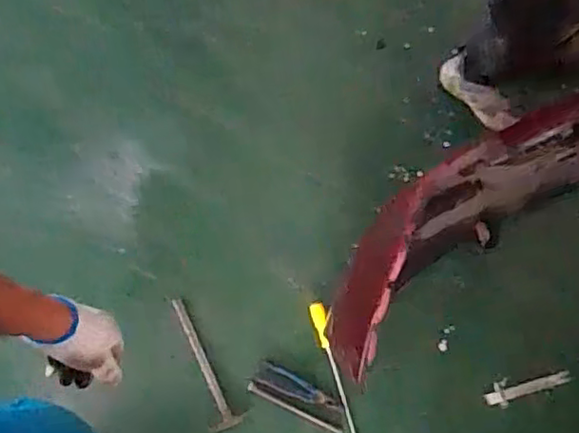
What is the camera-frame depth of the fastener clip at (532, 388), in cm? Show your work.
Edges: (486, 403), (568, 370)
Actual size across the line of sight ≈ 20.3 cm
Size in the image = √((568 − 486)² + (403 − 370)²) = 88 px
Focal length ≈ 620 px
Depth = focal length × actual size ÷ size in the image = 620 × 20.3 ÷ 88 = 143.0 cm
